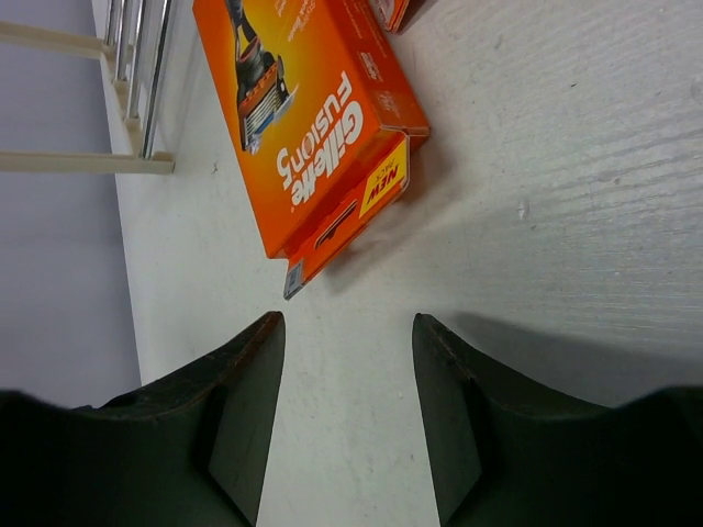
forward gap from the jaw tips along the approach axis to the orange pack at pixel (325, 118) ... 67 millimeters
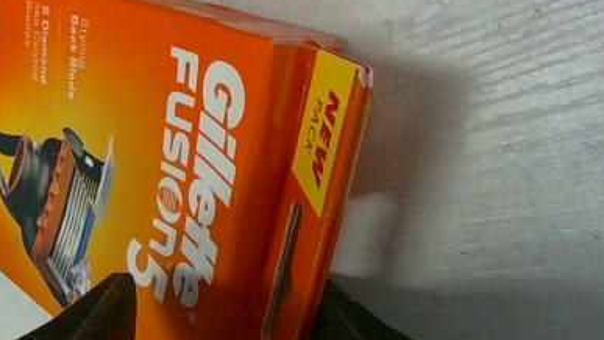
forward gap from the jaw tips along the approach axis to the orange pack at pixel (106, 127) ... 35 millimeters
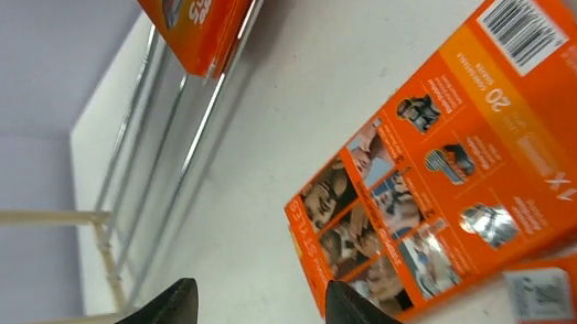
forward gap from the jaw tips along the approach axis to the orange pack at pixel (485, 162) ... 55 millimeters
